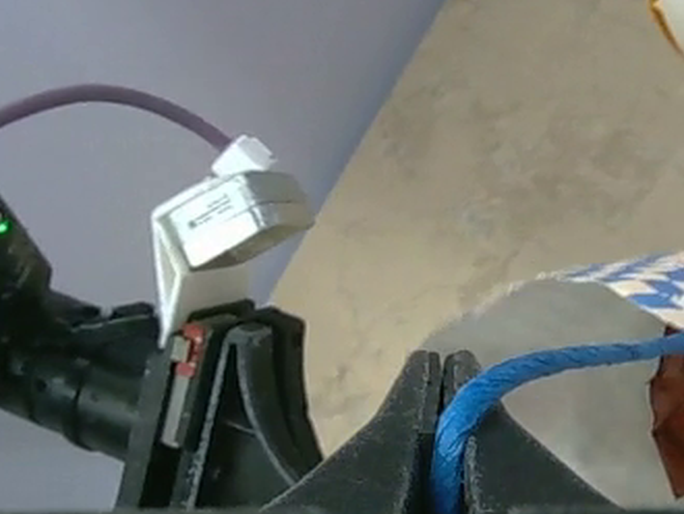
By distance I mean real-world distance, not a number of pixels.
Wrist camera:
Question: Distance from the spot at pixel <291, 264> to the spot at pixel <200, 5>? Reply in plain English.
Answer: About 295 mm, straight-line.

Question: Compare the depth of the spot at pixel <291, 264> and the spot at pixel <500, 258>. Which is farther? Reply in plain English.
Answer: The spot at pixel <291, 264> sits farther back.

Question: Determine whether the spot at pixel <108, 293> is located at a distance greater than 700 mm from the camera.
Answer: Yes

